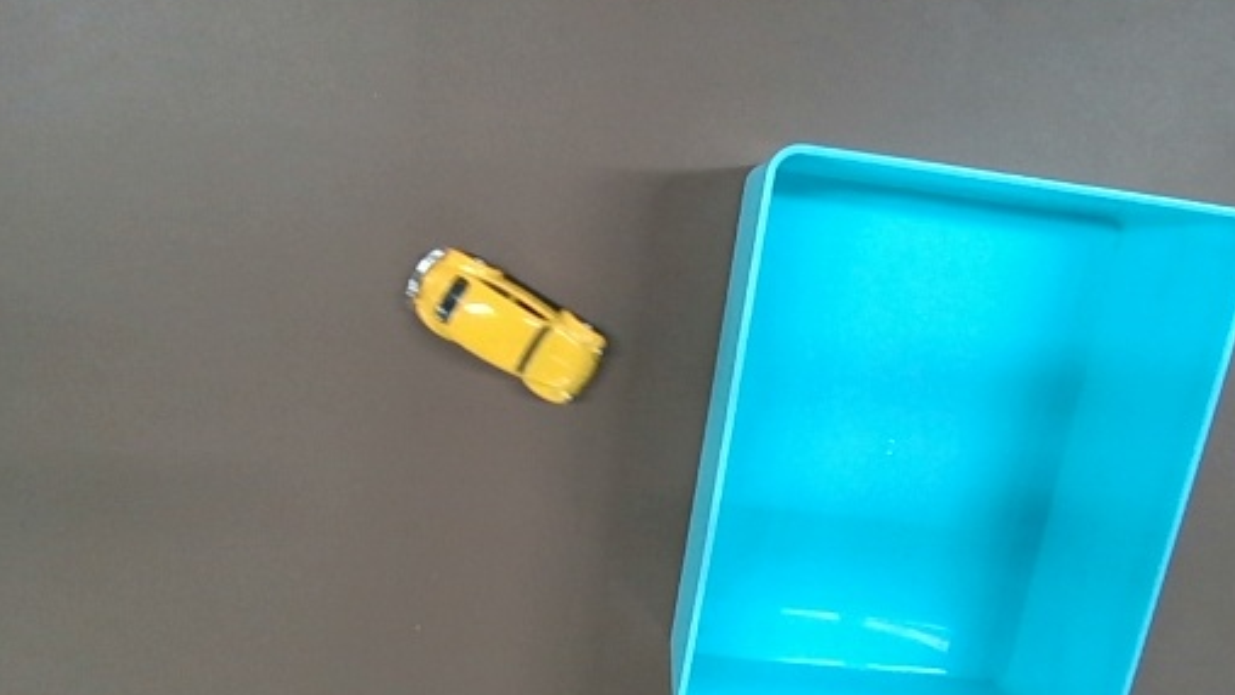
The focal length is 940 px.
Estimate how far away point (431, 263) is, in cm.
51.2
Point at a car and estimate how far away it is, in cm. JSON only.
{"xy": [470, 304], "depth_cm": 49.6}
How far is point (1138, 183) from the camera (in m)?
0.525
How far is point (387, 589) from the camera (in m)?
0.563
